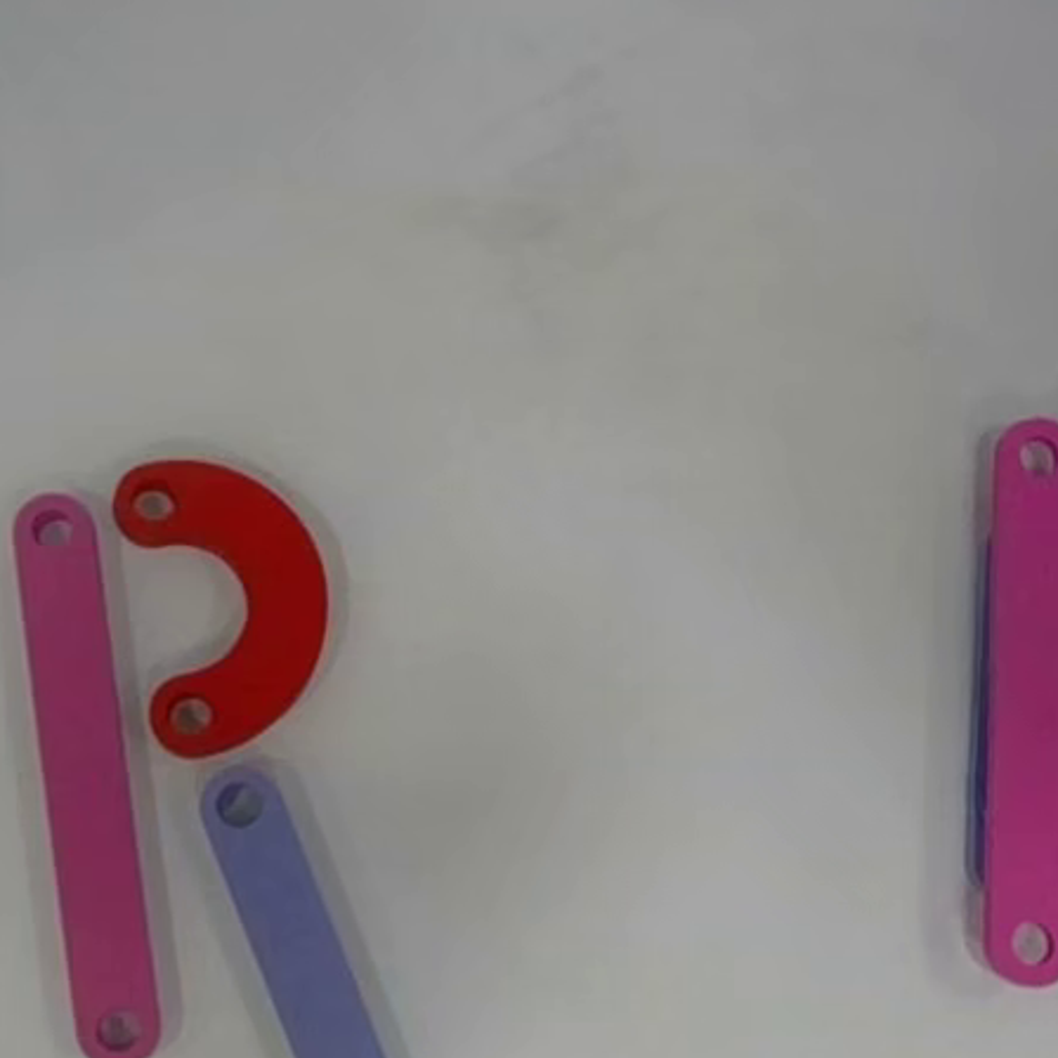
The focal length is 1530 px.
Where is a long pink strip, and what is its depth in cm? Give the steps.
Position in the image: (1035, 475)
Endpoints: (1026, 983), (1036, 421)
Size in pixels = sqrt((1036 - 1026)**2 + (983 - 421)**2) = 562 px
Actual size ~ 13.0 cm
Depth = focal length * actual size / size in pixels = 1530 * 13.0 / 562 = 35.4 cm
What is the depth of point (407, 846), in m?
0.340
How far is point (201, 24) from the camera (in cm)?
38.5
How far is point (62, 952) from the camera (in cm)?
33.2
